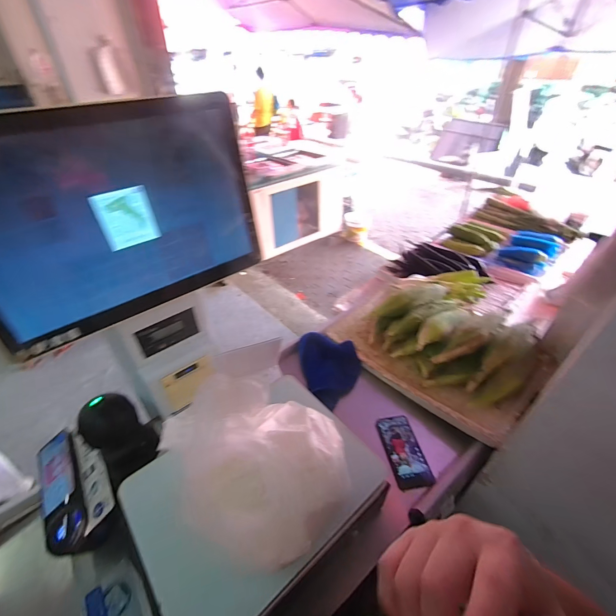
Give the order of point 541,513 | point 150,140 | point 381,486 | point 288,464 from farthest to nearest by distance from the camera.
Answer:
point 541,513 → point 381,486 → point 150,140 → point 288,464

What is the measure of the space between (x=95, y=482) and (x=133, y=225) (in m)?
0.495

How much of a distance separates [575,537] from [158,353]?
0.758 meters

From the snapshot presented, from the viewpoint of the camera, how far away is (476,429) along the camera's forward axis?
27.75 inches

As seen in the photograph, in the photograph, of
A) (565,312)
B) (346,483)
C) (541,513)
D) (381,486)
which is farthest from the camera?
(565,312)

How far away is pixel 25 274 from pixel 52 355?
2.313 m

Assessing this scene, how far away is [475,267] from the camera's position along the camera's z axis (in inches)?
61.93

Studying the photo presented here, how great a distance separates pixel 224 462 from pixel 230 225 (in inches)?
13.40

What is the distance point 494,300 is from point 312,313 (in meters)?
1.466

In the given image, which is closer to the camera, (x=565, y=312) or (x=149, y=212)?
(x=149, y=212)

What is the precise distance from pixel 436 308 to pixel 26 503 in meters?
1.096

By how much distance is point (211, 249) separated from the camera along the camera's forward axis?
483 millimetres

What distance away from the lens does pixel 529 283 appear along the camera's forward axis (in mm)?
1494

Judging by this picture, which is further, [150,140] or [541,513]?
[541,513]

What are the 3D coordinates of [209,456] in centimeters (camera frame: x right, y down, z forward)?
(-9.6, 14.4, 29.6)

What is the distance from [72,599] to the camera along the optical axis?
0.510 m

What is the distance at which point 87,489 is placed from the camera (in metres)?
0.553

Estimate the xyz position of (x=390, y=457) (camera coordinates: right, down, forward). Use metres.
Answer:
(0.182, 0.333, 0.699)

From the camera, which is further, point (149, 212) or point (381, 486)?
point (381, 486)

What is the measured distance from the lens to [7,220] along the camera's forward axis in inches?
12.63

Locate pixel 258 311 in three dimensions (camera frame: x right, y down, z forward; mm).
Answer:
(-407, 28, 2527)

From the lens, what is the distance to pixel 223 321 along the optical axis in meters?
2.302

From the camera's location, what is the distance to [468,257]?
5.143 feet
